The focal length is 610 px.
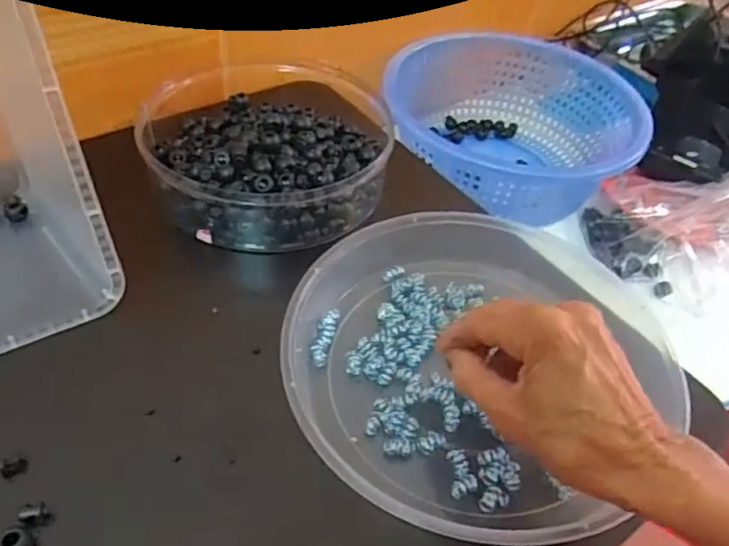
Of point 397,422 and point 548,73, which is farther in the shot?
point 548,73

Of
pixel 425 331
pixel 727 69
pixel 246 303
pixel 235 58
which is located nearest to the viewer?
pixel 425 331

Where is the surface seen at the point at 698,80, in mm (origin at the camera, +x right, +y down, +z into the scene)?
(407, -235, 742)

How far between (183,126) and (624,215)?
0.458 metres

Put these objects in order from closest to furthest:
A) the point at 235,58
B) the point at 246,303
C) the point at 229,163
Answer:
the point at 229,163, the point at 246,303, the point at 235,58

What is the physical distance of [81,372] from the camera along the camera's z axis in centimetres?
43.0

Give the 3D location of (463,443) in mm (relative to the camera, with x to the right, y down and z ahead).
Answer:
(57, 99, 353)

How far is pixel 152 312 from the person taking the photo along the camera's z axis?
47.4cm

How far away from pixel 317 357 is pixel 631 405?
0.606 ft

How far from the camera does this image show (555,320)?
0.943 feet

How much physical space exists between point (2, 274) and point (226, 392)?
189 millimetres

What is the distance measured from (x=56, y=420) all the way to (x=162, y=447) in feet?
0.278

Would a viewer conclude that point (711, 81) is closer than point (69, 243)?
No

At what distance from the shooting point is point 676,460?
0.851ft

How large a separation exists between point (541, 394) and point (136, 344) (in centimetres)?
31.4

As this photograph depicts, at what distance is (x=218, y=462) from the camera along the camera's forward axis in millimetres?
491

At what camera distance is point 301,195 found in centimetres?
43.7

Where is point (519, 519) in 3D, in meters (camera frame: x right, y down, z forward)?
(0.082, 0.130, 0.321)

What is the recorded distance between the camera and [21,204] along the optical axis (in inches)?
17.78

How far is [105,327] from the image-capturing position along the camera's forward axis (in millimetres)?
447

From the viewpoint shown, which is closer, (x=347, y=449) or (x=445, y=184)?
(x=347, y=449)

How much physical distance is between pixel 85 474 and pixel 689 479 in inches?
14.60

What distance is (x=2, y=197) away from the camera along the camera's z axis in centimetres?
45.6
